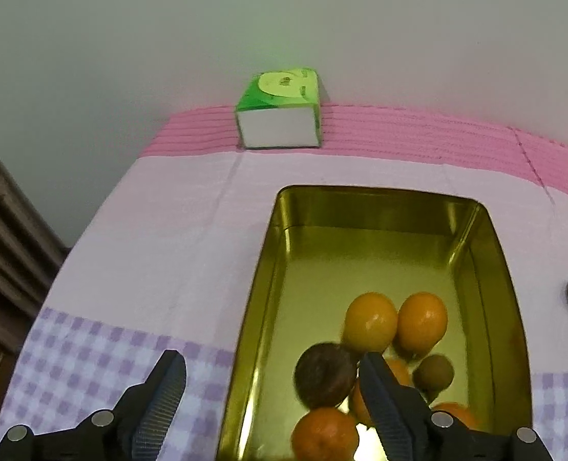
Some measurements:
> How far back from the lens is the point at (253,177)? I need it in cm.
34.6
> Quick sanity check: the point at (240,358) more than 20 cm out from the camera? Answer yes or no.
no
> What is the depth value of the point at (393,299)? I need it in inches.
8.9
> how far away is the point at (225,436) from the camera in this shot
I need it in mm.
134
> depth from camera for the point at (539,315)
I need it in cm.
19.8
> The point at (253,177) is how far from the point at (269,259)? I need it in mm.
146
